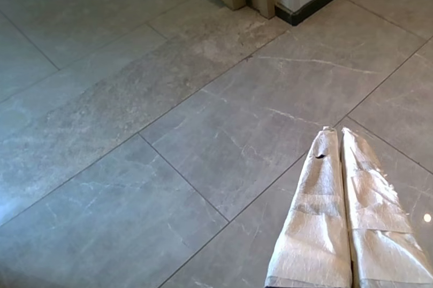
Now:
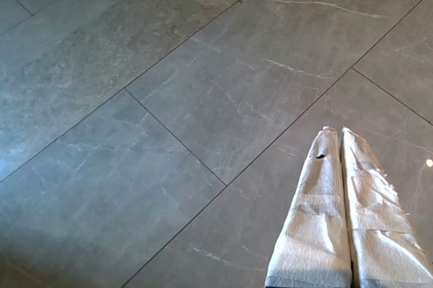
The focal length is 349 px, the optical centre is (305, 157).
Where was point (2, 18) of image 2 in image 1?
[32, 72]
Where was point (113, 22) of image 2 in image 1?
[131, 76]
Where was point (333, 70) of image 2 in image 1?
[329, 118]
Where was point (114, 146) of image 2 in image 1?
[125, 185]
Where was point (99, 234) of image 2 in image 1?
[104, 268]
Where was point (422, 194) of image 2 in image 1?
[415, 230]
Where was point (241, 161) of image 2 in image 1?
[244, 199]
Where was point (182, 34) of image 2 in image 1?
[193, 87]
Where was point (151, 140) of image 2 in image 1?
[160, 180]
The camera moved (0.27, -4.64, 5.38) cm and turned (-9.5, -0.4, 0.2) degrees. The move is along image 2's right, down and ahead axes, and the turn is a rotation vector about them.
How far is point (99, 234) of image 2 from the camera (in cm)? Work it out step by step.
Same point in image 1: (104, 268)
Lens distortion: small
Without the rotation = (104, 268) rotated by (9.5, 0.4, -0.2) degrees = (115, 207)
Disparity in y = 207 − 234 = -27 px
Pixels from centre = 207 − 157 = 50 px
Depth = (focal length × move down − pixels from centre × move ahead) / disparity = (349 × (-4.64) − 50 × 5.38) / (-27) = (-1619.36 − 269) / (-27) = -1888.36 / (-27) = 69.9 cm
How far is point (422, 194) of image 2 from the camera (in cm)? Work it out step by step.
Same point in image 1: (415, 230)
Lens distortion: small
Without the rotation = (415, 230) rotated by (9.5, 0.4, -0.2) degrees = (416, 171)
Disparity in y = 171 − 194 = -23 px
Pixels from centre = 171 − 157 = 14 px
Depth = (focal length × move down − pixels from centre × move ahead) / disparity = (349 × (-4.64) − 14 × 5.38) / (-23) = (-1619.36 − 75.32) / (-23) = -1694.68 / (-23) = 73.7 cm
